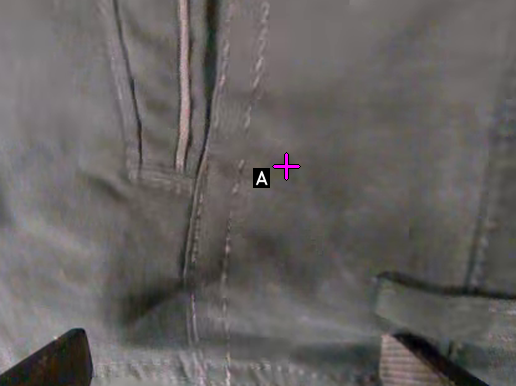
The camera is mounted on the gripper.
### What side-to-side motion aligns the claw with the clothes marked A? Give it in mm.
10 to the right

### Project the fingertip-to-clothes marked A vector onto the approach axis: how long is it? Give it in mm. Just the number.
22

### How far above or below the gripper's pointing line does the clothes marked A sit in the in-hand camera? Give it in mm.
38 up

